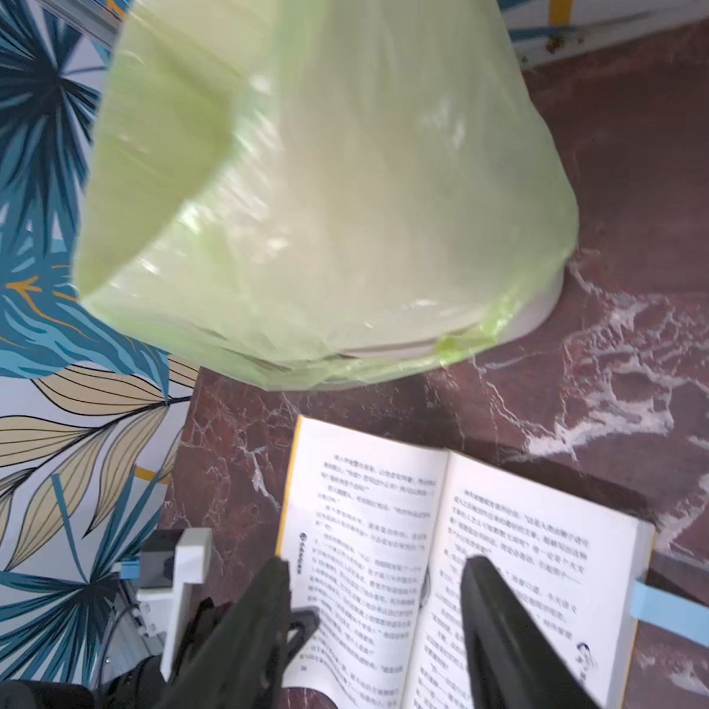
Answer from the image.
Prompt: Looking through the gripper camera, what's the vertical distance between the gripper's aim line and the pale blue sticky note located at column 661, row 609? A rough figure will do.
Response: 6 inches down

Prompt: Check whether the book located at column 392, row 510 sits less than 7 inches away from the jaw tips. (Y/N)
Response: N

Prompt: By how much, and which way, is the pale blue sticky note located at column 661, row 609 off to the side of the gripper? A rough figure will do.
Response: 7 inches right

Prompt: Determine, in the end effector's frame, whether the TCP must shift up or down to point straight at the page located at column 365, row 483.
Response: down

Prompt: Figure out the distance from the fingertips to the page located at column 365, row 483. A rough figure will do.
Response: about 9 inches

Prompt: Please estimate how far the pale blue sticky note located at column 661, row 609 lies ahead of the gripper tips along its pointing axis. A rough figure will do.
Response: about 3 inches

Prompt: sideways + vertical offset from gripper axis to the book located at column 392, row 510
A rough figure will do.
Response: 1 inch right and 6 inches down

